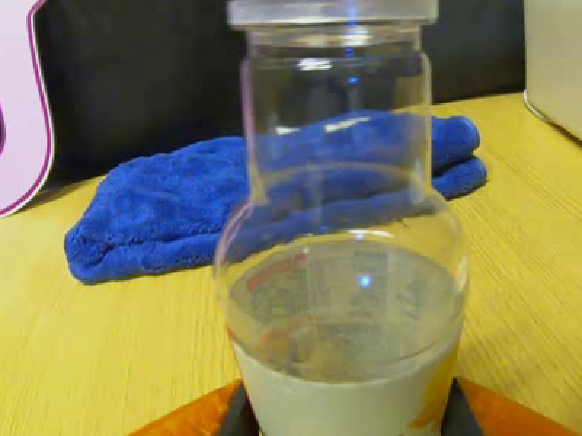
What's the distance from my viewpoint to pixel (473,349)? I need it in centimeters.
Around 19.5cm.
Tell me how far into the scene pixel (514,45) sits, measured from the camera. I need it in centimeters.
That's 45.4cm.
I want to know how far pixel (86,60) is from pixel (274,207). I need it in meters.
Roughly 0.444m in a straight line.
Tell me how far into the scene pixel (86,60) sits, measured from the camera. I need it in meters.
The camera is 0.435m from pixel (86,60).
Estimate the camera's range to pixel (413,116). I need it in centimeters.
Pixel (413,116) sits about 8.4cm away.
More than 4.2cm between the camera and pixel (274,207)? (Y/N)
Y.
